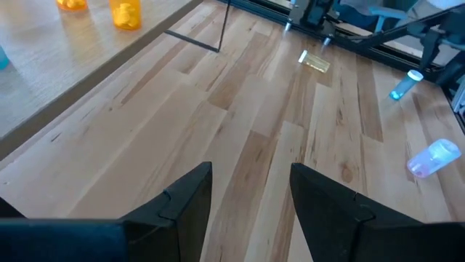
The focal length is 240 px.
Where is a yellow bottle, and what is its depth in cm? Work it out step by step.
Location: (131, 17)
Endpoints: (112, 14), (141, 14)
Size in the image = 141 - 112 = 29 px
Real size ≈ 2.3 cm
Depth = focal length · real size / size in the image = 240 · 2.3 / 29 = 19.0 cm
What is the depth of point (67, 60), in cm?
16.1
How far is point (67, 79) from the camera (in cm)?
15.0
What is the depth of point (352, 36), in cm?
60.8
